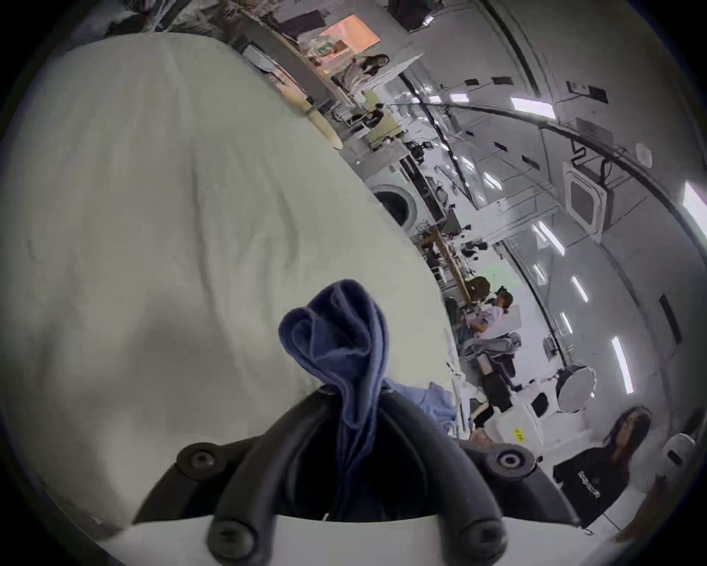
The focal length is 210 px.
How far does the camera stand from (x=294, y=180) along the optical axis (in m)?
0.404

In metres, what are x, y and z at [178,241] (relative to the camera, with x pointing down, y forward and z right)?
(-0.044, 0.166, -0.182)

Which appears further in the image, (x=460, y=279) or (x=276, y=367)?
(x=460, y=279)

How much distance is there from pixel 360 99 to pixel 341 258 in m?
6.326

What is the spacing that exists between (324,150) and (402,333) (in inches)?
27.31

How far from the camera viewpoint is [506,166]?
229.20 inches

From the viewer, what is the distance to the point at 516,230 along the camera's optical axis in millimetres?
5590

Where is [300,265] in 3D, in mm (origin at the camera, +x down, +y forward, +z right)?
(-28, 318, -83)

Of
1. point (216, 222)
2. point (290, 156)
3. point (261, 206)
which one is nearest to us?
point (216, 222)

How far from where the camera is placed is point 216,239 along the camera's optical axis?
0.680ft

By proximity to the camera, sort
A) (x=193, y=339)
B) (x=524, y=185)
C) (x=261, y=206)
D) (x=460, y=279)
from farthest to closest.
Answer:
1. (x=524, y=185)
2. (x=460, y=279)
3. (x=261, y=206)
4. (x=193, y=339)

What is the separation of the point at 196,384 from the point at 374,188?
4.569 feet

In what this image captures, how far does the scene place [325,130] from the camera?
4.510 ft

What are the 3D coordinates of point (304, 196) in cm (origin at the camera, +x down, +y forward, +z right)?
(-18.3, 41.0, -10.4)

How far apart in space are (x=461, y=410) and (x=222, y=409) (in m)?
0.965

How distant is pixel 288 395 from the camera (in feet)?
0.692

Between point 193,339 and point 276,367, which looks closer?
point 193,339

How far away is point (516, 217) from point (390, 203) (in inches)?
261.85

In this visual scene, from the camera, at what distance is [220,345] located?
0.173 m

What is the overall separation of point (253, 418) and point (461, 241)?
18.528ft

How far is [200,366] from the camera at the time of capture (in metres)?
0.148

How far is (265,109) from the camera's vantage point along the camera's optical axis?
424 mm
